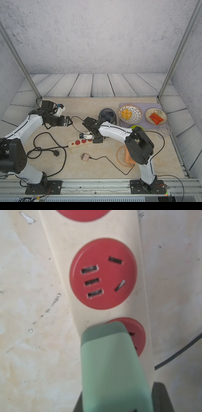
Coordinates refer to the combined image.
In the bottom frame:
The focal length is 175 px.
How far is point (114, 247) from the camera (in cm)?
8.6
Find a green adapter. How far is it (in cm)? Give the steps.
Pixel: (113, 373)
Opposite edges: (82, 382), (146, 378)
Size in pixels = √((146 − 82)² + (382 − 378)²) = 64 px
True size ≈ 2.5 cm
Depth = focal length × true size ÷ size in pixels = 175 × 2.5 ÷ 64 = 6.8 cm
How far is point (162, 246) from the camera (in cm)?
11.6
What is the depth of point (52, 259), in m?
0.102
